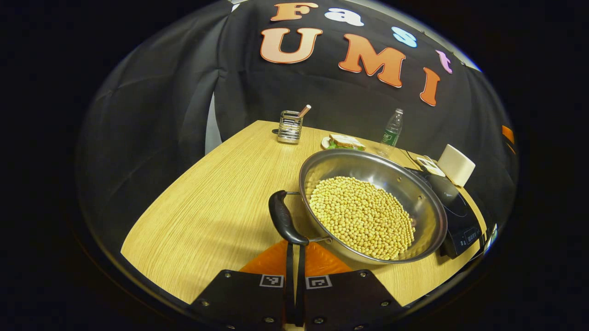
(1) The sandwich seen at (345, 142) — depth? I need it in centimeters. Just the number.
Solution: 44.8
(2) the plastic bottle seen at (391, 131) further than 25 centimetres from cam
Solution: Yep
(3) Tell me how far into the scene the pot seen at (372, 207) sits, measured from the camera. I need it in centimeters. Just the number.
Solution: 24.4
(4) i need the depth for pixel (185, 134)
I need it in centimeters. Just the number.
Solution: 54.6
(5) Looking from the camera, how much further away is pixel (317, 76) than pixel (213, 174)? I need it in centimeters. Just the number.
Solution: 31.1
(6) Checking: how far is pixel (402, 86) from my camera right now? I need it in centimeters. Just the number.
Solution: 49.4
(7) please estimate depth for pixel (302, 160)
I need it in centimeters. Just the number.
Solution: 39.4
